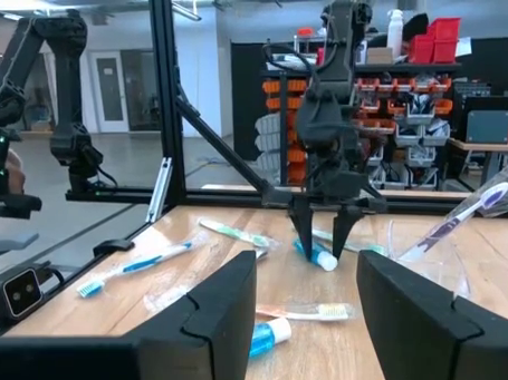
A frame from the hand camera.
**what correction lines the end effector up with the toothbrush at x=89, y=289? horizontal and vertical
Measure in metres.**
Move the gripper 0.241 meters left and 0.206 meters down.

**Depth estimate for the toothbrush at x=89, y=289, please. Measure in metres.**
The toothbrush at x=89, y=289 sits about 0.453 meters away.

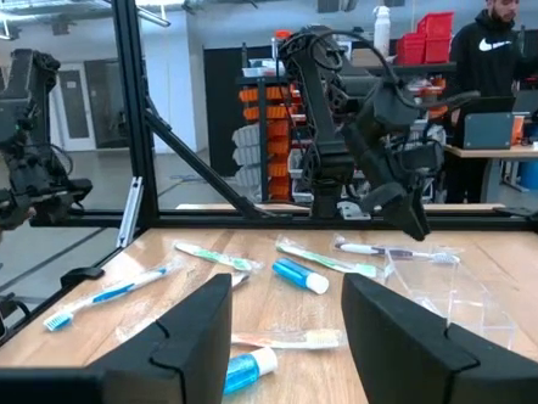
**what correction lines the end effector up with the toothbrush at x=61, y=320? horizontal and vertical
Measure in metres.**
Move the gripper 0.231 meters left and 0.214 meters down.

**Depth estimate for the toothbrush at x=61, y=320, please. Measure in metres.**
The toothbrush at x=61, y=320 sits about 0.458 meters away.

